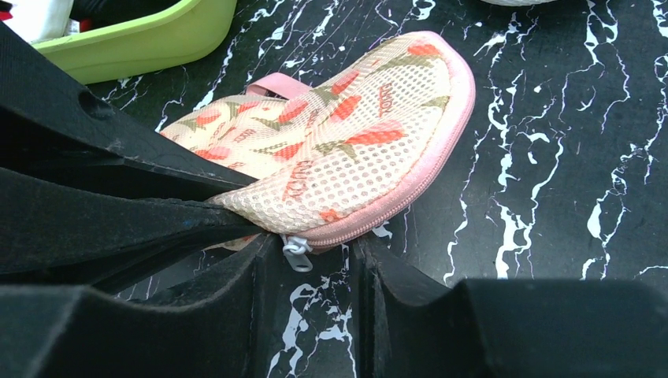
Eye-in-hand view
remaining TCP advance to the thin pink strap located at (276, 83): 17.3 centimetres
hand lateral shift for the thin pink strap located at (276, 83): 3.7 centimetres left
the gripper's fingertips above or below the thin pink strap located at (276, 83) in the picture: below
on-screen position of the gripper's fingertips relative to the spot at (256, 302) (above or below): above
